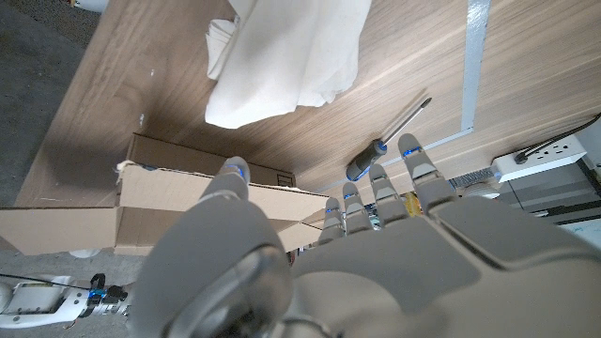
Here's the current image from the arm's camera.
* **farther object (the spot at (109,254) | the package @ (189,189)):** the spot at (109,254)
* **deeper object, the spot at (278,50) vs the spot at (548,183):** the spot at (548,183)
* **Euclidean the package @ (189,189)–the cloth @ (283,56):** 6.7 inches
* **distance camera to the spot at (114,84):** 8.7 inches
* **distance from camera to the cloth @ (283,56):** 6.3 inches
